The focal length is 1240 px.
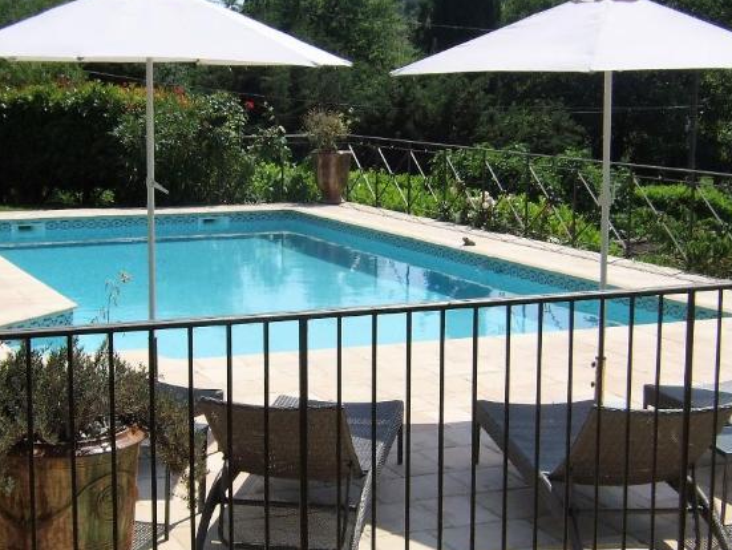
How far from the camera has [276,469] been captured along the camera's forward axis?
4.69 meters

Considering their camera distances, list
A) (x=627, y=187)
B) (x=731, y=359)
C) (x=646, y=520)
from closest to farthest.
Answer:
(x=646, y=520) < (x=731, y=359) < (x=627, y=187)

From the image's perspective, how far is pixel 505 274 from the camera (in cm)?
1388

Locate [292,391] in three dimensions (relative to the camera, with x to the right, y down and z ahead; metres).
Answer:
(-0.45, 0.71, 7.58)

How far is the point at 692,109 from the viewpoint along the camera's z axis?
34.6m

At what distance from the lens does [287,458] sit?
4.67m

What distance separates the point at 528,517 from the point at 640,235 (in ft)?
31.4

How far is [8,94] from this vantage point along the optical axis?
19784mm

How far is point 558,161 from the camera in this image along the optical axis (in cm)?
1657

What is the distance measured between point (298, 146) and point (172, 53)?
817 inches

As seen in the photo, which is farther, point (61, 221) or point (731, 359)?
point (61, 221)

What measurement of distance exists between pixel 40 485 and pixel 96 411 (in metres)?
0.27

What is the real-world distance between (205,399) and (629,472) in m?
1.65

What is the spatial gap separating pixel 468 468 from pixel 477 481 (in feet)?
0.67

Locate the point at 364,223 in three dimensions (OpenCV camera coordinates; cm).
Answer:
(-2, -69, 1689)

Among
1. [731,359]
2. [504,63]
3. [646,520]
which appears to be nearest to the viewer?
[646,520]

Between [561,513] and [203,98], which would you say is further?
[203,98]

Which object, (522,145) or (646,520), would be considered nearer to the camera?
(646,520)

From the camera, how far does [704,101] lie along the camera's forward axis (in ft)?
121

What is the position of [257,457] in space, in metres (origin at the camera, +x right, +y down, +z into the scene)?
(-0.41, 0.69, 4.67)

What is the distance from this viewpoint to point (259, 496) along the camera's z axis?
5.41 m

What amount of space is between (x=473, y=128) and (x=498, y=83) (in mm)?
7282

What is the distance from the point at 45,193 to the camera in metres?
19.9
